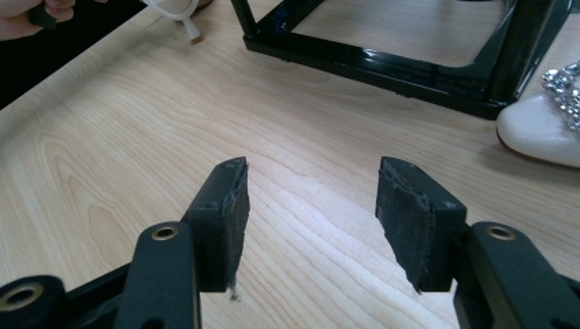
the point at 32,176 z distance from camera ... 12.5 in.
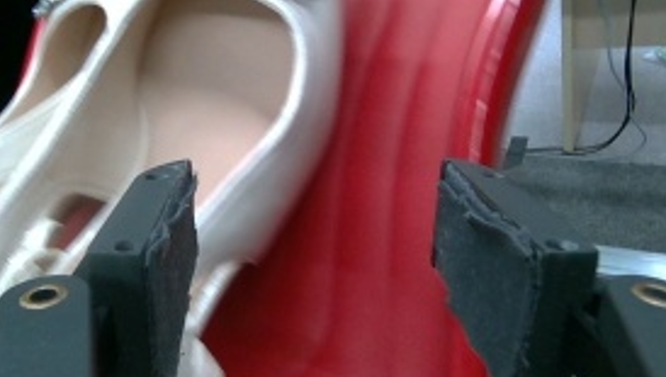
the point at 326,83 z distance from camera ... 6.6 in.
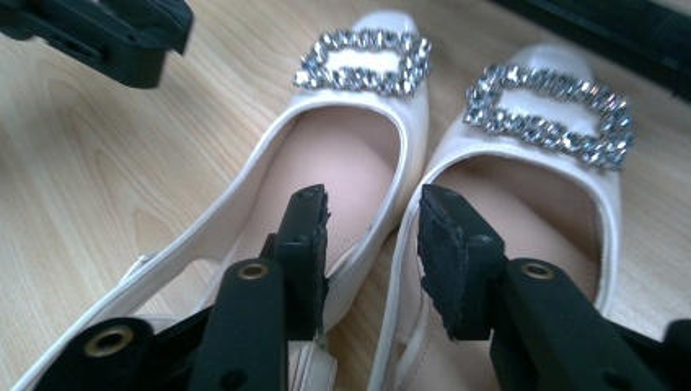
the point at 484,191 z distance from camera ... 6.5 in.
